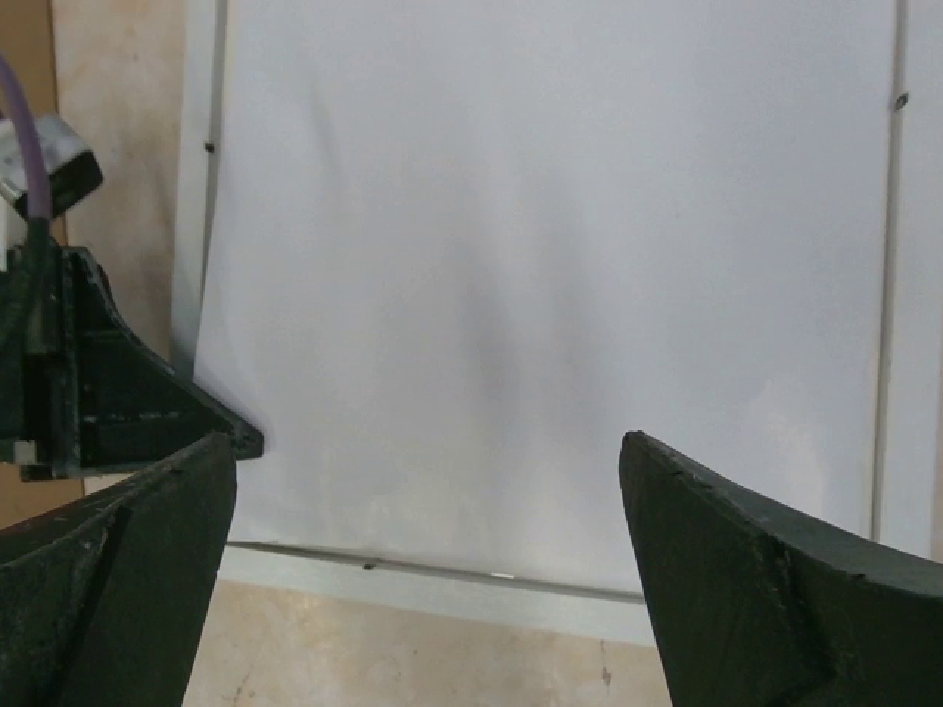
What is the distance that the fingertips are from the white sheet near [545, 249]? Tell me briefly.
About 179 mm.
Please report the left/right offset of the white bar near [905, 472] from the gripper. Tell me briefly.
193 mm right or so.
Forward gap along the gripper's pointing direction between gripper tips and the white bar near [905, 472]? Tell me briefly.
50 mm forward.
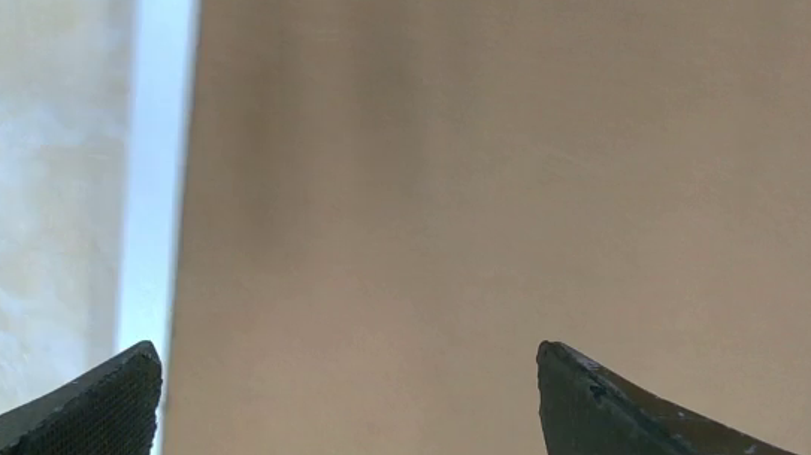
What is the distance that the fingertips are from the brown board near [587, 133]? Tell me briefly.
About 175 mm.
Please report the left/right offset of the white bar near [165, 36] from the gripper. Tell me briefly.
65 mm left or so.
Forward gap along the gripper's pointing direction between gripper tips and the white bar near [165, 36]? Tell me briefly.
129 mm forward.
